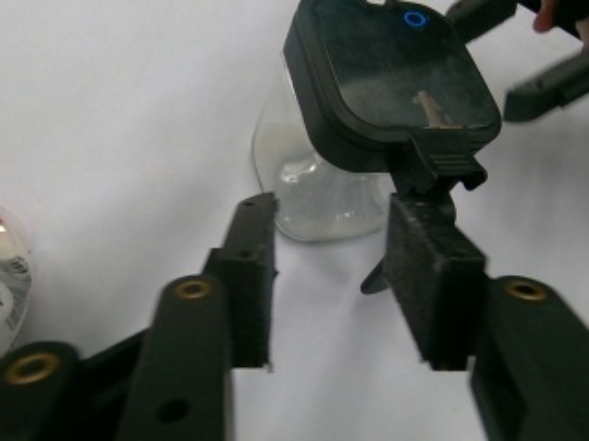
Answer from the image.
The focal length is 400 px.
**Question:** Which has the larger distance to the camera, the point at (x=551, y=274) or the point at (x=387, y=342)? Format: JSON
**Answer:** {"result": "point at (x=551, y=274)"}

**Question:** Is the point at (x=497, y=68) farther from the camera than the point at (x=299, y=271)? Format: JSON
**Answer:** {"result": true}

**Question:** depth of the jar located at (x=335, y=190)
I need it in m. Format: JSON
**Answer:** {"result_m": 0.200}

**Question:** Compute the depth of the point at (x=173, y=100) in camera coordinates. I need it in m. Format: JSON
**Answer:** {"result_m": 0.218}

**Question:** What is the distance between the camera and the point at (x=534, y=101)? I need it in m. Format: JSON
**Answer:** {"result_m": 0.175}

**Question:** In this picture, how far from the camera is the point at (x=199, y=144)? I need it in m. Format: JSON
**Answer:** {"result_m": 0.210}

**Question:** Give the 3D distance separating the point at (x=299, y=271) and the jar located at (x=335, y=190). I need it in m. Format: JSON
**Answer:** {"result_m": 0.044}

